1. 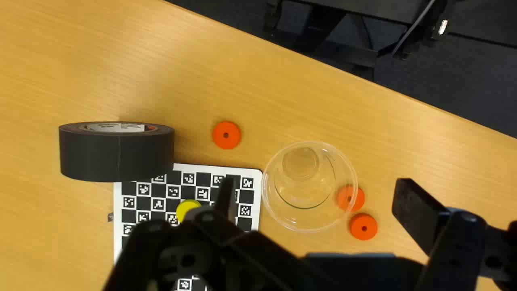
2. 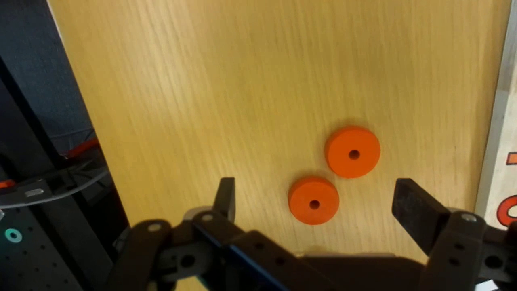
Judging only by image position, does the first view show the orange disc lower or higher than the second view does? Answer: Higher.
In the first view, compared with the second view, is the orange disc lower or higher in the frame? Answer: Higher.
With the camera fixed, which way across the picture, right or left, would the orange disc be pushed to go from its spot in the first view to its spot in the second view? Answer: Right.
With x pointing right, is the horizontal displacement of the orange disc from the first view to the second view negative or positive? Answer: Positive.
